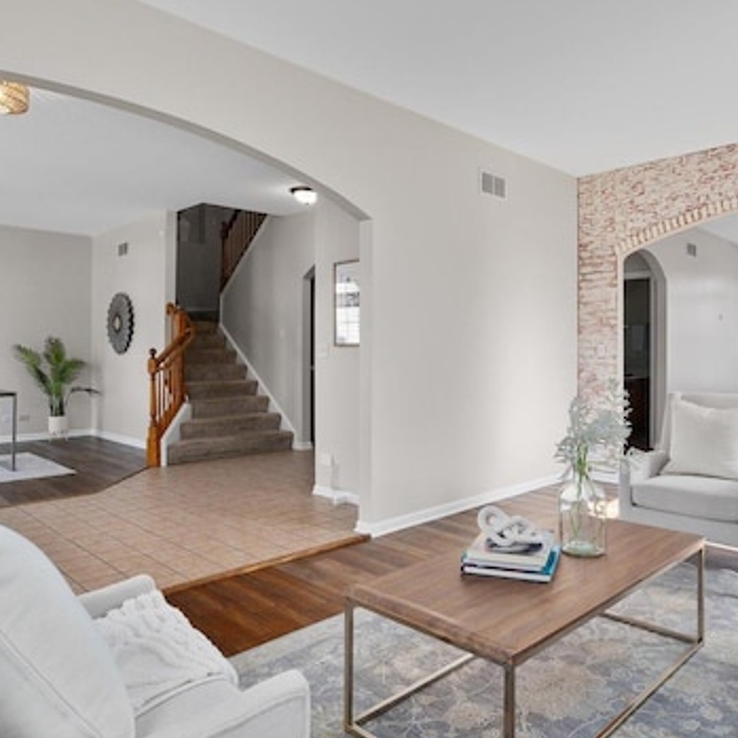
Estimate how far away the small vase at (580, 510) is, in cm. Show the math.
Opposite edges: (582, 475), (582, 558)
Real size ≈ 31.5 cm
Size in pixels = 558 − 475 = 83 px
Focal length ≈ 650 px
Distance = focal length × real size ÷ size in pixels = 650 × 31.5 ÷ 83 = 246.7 cm
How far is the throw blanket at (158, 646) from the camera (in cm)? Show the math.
Opposite edges: (140, 594), (182, 692)
Real size ≈ 24.9 cm
Size in pixels = √((182 − 140)² + (692 − 594)²) = 107 px
Distance = focal length × real size ÷ size in pixels = 650 × 24.9 ÷ 107 = 151.3 cm
